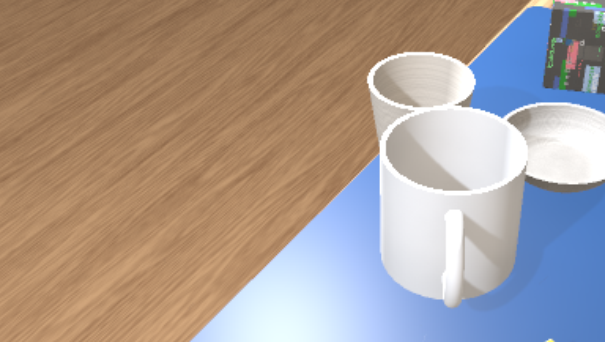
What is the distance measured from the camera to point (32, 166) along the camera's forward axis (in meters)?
1.76

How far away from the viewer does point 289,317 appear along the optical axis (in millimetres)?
537

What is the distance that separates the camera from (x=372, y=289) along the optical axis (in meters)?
0.55

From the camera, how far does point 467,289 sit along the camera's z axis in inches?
21.03

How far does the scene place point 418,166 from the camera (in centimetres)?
57.5

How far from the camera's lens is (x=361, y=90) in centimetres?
190.7

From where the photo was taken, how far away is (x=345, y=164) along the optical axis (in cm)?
171.7

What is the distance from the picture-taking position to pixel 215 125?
1.84 metres

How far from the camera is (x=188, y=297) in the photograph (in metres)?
1.48
